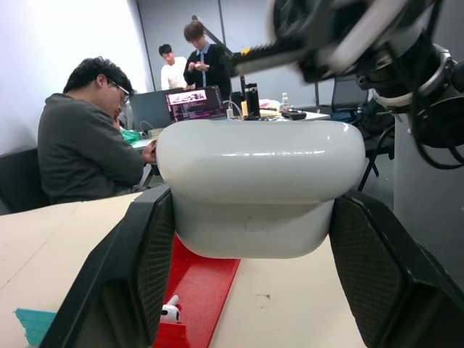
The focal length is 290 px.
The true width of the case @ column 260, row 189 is 0.049 m.
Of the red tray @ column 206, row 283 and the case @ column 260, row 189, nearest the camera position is the case.
